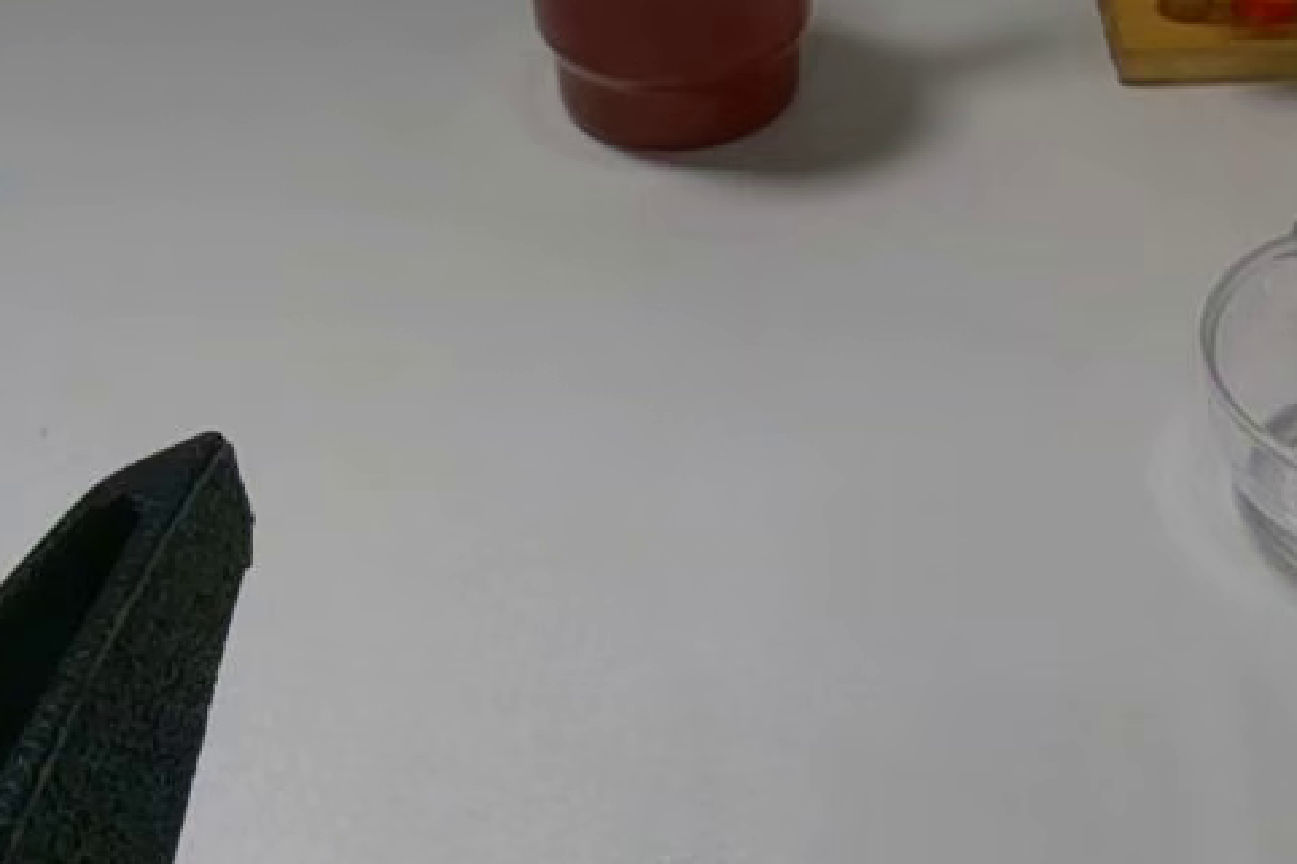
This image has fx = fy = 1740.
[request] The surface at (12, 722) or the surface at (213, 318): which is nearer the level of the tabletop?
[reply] surface at (213, 318)
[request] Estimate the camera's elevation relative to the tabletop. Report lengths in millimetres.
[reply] 286
